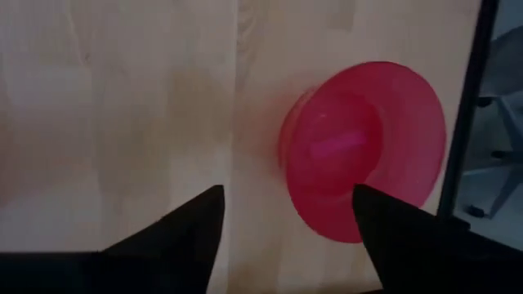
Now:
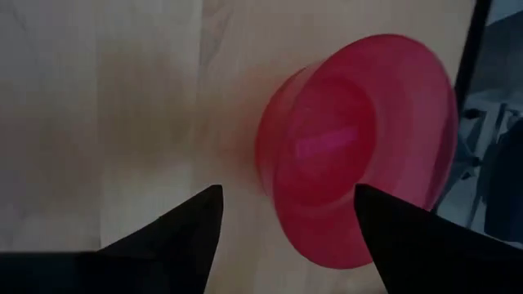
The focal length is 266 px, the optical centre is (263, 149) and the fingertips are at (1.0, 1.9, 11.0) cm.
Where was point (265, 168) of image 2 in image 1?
[283, 165]
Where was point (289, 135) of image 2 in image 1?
[301, 138]
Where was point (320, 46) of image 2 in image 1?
[331, 65]
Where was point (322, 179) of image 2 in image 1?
[335, 173]
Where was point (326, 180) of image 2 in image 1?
[339, 174]
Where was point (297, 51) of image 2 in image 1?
[311, 70]
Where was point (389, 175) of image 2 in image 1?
[394, 173]
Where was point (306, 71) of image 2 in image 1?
[314, 87]
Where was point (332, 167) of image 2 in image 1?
[343, 163]
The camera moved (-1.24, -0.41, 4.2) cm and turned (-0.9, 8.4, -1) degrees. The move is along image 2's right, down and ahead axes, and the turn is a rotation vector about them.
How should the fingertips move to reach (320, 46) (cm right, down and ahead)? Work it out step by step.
In image 1: (331, 65)
Lens distortion: small
Corrected for the turn = (331, 65) rotated by (0.9, -8.4, 1) degrees = (292, 64)
Disparity in x = 292 - 320 = -28 px
Pixels from centre = 292 - 263 = 29 px
Depth = (focal length * move right - pixels from centre * move ahead) / disparity = (266 * (-1.24) - 29 * 4.2) / (-28) = (-329.84 - 121.8) / (-28) = -451.64 / (-28) = 16.1 cm
Right of the camera = (x - centre x) * depth / focal length = (320 - 263) * 16.1 / 266 = 3.5 cm
Down from the camera = (y - centre y) * depth / focal length = (46 - 149) * 16.1 / 266 = -6.2 cm
Offset = (right, down, depth) - fingertips = (3.5, -6.2, 16.1) - (1.0, 1.9, 11.0) = (2.5, -8.1, 5.1) cm
Would the fingertips close on that exact spot? no
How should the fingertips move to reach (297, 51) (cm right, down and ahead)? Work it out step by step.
In image 1: (311, 70)
Lens distortion: small
Corrected for the turn = (311, 70) rotated by (0.9, -8.4, 1) degrees = (273, 67)
Disparity in x = 273 - 297 = -24 px
Pixels from centre = 273 - 263 = 10 px
Depth = (focal length * move right - pixels from centre * move ahead) / disparity = (266 * (-1.24) - 10 * 4.2) / (-24) = (-329.84 - 42) / (-24) = -371.84 / (-24) = 15.5 cm
Right of the camera = (x - centre x) * depth / focal length = (297 - 263) * 15.5 / 266 = 2.0 cm
Down from the camera = (y - centre y) * depth / focal length = (51 - 149) * 15.5 / 266 = -5.7 cm
Offset = (right, down, depth) - fingertips = (2.0, -5.7, 15.5) - (1.0, 1.9, 11.0) = (1.0, -7.6, 4.5) cm
Would the fingertips close on that exact spot? no
